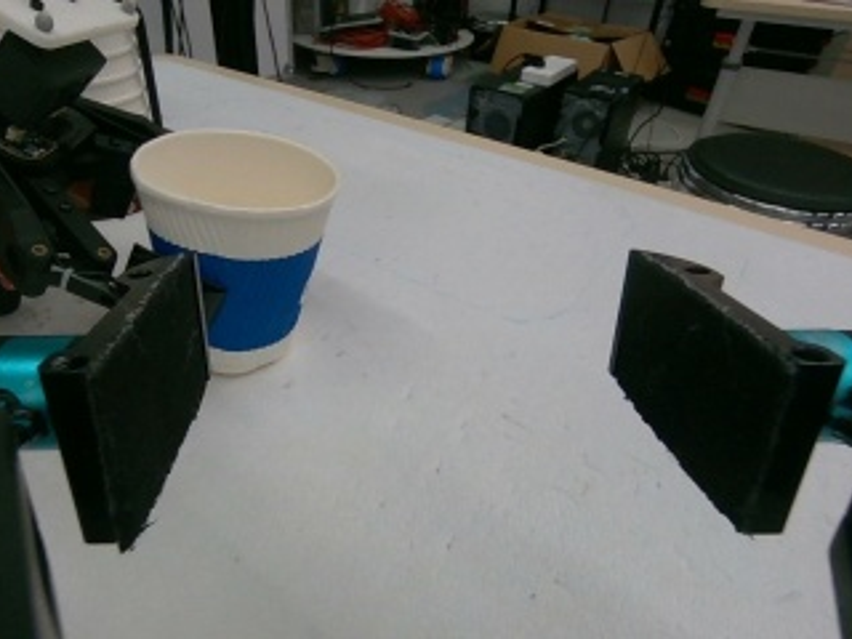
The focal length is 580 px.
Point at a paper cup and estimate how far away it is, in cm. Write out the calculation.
Position in the image: (238, 190)
Edges: (222, 132), (285, 349)
Apparent size = √((285 − 222)² + (349 − 132)²) = 226 px
Actual size ≈ 10.3 cm
Distance from the camera = focal length × actual size ÷ apparent size = 580 × 10.3 ÷ 226 = 26.4 cm
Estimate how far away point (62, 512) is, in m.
0.214
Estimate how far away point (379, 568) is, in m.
0.199
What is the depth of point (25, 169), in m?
0.223
